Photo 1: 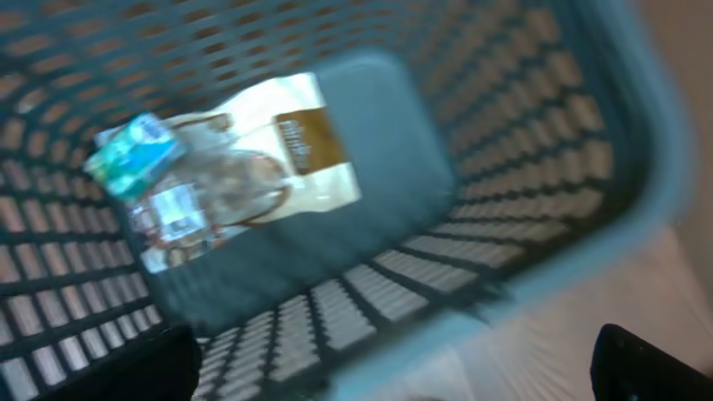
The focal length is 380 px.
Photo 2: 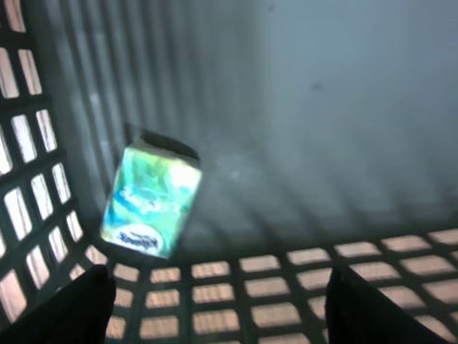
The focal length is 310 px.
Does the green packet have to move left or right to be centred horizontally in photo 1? right
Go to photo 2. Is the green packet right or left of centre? left
